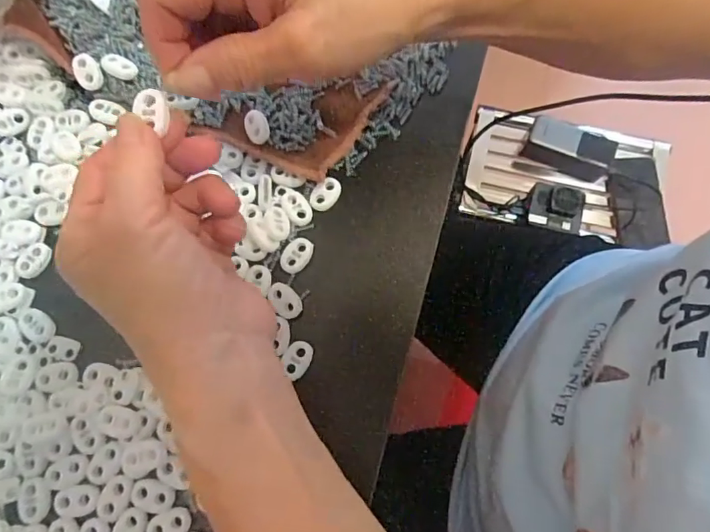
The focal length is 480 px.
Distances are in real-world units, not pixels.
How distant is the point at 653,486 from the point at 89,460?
0.272 m

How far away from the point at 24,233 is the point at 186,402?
191mm

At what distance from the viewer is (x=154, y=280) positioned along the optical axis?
17.6 centimetres

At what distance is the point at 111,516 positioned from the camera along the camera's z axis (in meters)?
0.247

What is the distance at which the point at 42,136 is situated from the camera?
308mm

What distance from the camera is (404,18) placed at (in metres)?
0.208

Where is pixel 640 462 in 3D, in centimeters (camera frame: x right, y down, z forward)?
(12.9, 8.9, 21.6)

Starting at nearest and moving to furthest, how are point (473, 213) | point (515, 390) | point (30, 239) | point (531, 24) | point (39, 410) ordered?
point (531, 24) < point (39, 410) < point (30, 239) < point (515, 390) < point (473, 213)

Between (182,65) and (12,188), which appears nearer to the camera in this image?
(182,65)

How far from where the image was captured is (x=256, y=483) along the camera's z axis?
0.173 m

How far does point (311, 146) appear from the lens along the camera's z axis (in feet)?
0.983

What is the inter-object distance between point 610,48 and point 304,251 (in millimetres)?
201

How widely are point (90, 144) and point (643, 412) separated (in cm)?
34.1

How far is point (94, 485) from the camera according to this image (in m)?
0.252

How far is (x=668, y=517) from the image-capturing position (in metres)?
0.187

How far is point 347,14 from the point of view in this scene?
0.197 meters

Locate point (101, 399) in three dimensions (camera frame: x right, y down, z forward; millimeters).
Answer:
(-137, 72, 260)

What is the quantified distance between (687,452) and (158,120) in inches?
10.28

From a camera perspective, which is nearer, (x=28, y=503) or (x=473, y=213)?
(x=28, y=503)

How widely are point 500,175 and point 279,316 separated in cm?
59.5

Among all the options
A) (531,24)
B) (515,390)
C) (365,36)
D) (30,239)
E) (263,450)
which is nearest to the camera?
(263,450)

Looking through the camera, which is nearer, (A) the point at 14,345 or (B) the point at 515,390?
(A) the point at 14,345

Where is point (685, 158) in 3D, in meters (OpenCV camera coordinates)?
(0.504, -0.165, 0.733)
